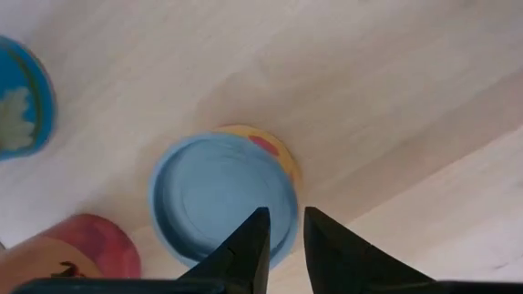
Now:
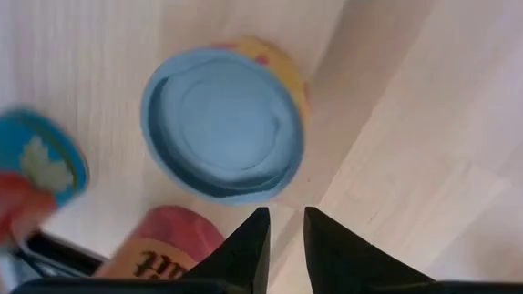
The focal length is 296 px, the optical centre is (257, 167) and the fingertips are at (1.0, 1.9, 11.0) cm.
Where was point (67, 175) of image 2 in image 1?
[27, 137]
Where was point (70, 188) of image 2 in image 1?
[21, 150]
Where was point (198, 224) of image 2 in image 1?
[127, 252]
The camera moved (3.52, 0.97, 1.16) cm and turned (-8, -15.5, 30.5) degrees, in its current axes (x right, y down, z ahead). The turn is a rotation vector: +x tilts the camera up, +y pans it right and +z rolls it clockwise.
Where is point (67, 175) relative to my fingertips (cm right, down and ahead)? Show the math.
Match in image 1: (27, 137)
Lens distortion: small
With the camera's turn undone = (27, 137) rotated by (8, 15.5, -30.5) degrees = (137, 189)
Parallax in x = 137 - 67 = 70 px
Pixels from centre = 137 - 257 = -120 px
Depth = (focal length * move right - pixels from centre * move ahead) / parallax = (296 * 3.52 - (-120) * 1.16) / 70 = (1041.92 - (-139.2)) / 70 = 1181.12 / 70 = 16.9 cm
Right of the camera ≈ -11.0 cm
Down from the camera ≈ 0.5 cm
Offset = (right, down, depth) - fingertips = (-11.0, 0.5, 16.9) - (1.0, 1.9, 11.0) = (-12.0, -1.4, 5.9) cm
Between the fingers? no
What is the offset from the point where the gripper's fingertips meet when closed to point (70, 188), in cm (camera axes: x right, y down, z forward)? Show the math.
Match in image 1: (21, 150)
Lens distortion: small
With the camera's turn undone = (21, 150) rotated by (8, 15.5, -30.5) degrees = (139, 201)
Parallax in x = 139 - 70 = 69 px
Pixels from centre = 139 - 257 = -118 px
Depth = (focal length * move right - pixels from centre * move ahead) / parallax = (296 * 3.52 - (-118) * 1.16) / 69 = (1041.92 - (-136.88)) / 69 = 1178.8 / 69 = 17.1 cm
Right of the camera = (x - centre x) * depth / focal length = (70 - 257) * 17.1 / 296 = -10.8 cm
Down from the camera = (y - centre y) * depth / focal length = (188 - 167) * 17.1 / 296 = 1.2 cm
Offset = (right, down, depth) - fingertips = (-10.8, 1.2, 17.1) - (1.0, 1.9, 11.0) = (-11.8, -0.7, 6.1) cm
Between the fingers? no
